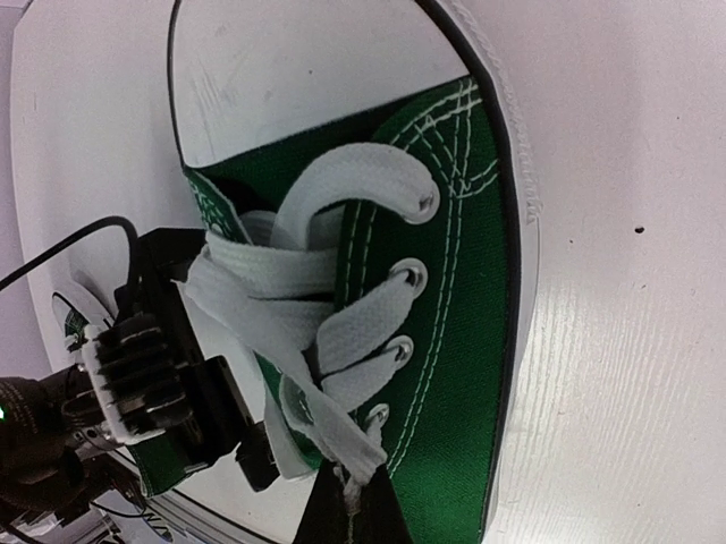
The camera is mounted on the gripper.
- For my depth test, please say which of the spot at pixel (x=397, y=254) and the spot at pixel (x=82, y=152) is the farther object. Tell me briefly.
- The spot at pixel (x=82, y=152) is deeper.
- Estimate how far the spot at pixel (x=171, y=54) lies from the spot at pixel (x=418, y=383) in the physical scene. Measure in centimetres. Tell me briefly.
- That's roughly 27.8 centimeters.
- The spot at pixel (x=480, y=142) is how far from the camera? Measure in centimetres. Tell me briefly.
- 9.4 centimeters from the camera.
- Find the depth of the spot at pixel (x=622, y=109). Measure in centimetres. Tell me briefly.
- The spot at pixel (x=622, y=109) sits about 13.3 centimeters away.
